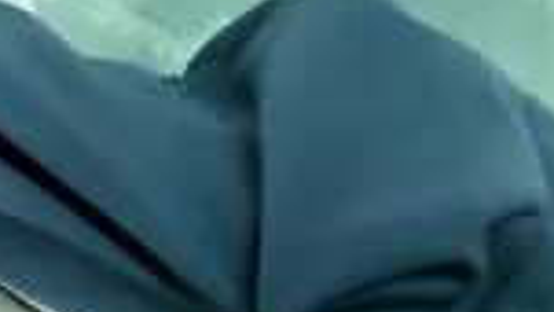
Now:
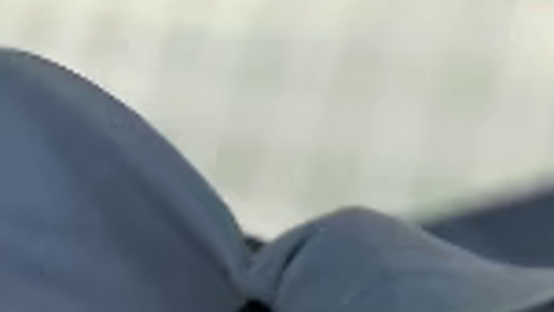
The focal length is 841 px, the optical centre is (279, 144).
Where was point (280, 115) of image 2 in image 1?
out of view
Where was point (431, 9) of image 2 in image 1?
out of view
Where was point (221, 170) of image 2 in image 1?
out of view
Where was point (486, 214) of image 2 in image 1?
out of view
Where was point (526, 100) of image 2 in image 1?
out of view
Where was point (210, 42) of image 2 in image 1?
out of view
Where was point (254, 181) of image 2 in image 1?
out of view
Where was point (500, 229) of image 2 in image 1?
out of view
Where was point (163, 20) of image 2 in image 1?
out of view
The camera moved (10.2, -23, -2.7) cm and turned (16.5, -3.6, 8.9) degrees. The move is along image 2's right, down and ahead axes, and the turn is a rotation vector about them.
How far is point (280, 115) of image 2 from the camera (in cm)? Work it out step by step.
In image 1: out of view, so can't triangulate
Estimated depth ~ 59.8 cm
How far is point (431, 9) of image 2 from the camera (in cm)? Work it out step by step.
In image 1: out of view, so can't triangulate
Estimated depth ~ 57.5 cm
